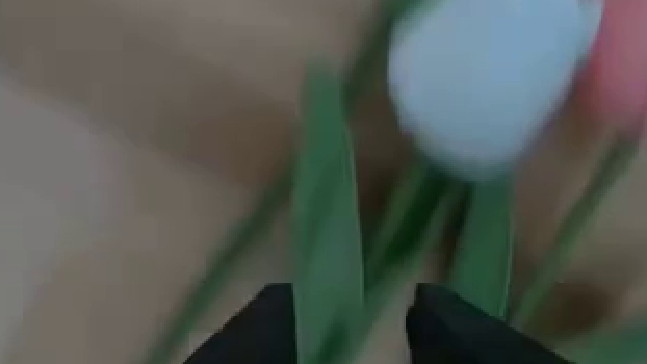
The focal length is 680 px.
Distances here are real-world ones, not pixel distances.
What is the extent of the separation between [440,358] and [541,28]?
66 millimetres

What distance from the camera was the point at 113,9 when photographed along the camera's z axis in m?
0.149

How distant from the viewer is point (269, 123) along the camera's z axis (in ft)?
0.499

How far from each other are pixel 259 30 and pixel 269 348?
0.291ft

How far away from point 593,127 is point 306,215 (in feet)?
0.217

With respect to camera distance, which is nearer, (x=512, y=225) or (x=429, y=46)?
(x=429, y=46)

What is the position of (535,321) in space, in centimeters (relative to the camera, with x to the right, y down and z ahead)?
(4.9, 3.2, 15.7)

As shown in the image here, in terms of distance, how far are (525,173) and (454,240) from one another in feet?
0.071

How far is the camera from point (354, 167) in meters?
0.151

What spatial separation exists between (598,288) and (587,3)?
6.7 cm

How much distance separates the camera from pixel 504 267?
0.151m

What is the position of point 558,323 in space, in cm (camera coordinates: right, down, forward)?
(5.4, 3.3, 15.8)

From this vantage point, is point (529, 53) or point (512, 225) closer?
point (529, 53)

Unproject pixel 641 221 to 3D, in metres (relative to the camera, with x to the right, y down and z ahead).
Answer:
(0.072, 0.009, 0.155)

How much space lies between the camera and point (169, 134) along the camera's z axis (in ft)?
0.501

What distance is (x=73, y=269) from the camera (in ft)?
0.516

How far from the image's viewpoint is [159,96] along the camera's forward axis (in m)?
0.151

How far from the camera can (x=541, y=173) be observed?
0.502 feet

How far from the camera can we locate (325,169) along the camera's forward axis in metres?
0.149

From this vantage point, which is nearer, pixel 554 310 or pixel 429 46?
pixel 429 46

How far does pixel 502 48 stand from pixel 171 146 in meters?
0.075
